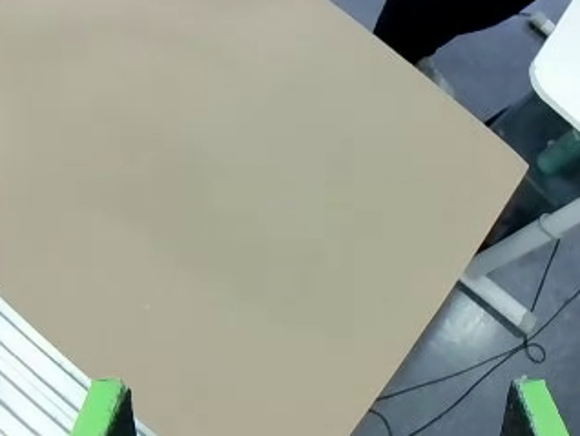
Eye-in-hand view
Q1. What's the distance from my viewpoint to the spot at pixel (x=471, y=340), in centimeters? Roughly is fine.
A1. Its depth is about 177 centimeters.

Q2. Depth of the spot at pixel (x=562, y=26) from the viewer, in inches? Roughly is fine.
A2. It's about 40 inches away.

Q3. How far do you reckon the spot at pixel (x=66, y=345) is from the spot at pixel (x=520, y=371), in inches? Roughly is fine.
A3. Roughly 56 inches in a straight line.

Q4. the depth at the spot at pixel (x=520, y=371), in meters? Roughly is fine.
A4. Roughly 1.77 meters from the viewpoint.

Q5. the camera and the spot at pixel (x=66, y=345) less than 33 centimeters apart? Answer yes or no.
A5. No.

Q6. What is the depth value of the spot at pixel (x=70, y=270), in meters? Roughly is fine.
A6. Depth: 0.73 meters.

